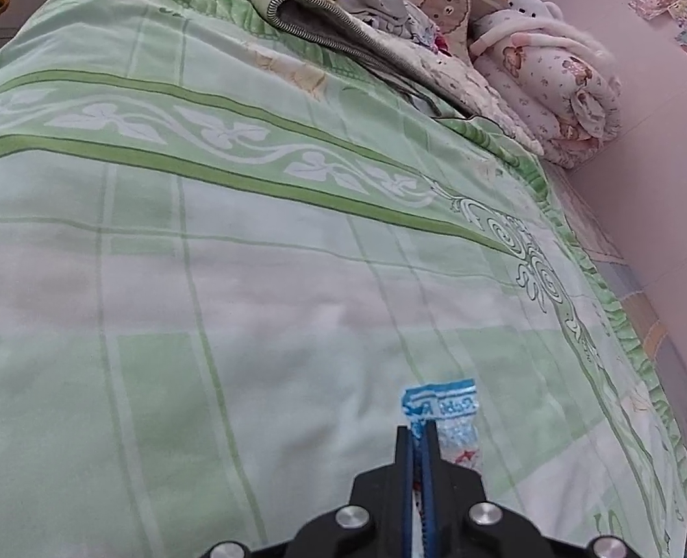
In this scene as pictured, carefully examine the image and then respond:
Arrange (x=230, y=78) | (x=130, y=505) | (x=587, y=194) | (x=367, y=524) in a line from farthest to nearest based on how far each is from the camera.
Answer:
(x=587, y=194)
(x=230, y=78)
(x=130, y=505)
(x=367, y=524)

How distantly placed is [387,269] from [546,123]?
1.257 m

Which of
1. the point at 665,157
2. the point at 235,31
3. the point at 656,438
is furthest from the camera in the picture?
the point at 665,157

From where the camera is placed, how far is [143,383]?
0.136 metres

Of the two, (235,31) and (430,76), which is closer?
(235,31)

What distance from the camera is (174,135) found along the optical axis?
0.752 feet

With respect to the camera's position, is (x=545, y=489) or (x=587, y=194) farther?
(x=587, y=194)

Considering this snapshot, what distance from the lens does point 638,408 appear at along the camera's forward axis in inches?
18.73

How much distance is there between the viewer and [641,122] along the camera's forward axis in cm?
128.2

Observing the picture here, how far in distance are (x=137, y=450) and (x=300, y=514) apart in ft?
0.226

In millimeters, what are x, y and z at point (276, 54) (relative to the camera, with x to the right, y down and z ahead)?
(-80, -241, 377)

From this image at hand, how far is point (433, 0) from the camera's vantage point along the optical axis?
1.141 m

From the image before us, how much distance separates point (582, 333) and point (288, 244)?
43.6 centimetres

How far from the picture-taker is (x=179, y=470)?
0.403ft

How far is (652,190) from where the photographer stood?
126.0cm

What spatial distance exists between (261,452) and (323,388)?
50 millimetres

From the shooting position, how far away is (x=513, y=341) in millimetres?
332

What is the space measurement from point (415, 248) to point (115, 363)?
248 mm

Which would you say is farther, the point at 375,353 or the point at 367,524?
the point at 375,353

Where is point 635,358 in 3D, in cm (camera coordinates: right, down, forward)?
(56.4, 13.9, 61.5)

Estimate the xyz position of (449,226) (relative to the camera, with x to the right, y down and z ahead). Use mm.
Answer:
(104, -54, 387)

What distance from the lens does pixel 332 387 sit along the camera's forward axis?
0.191 metres

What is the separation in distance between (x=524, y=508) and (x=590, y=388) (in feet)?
0.824
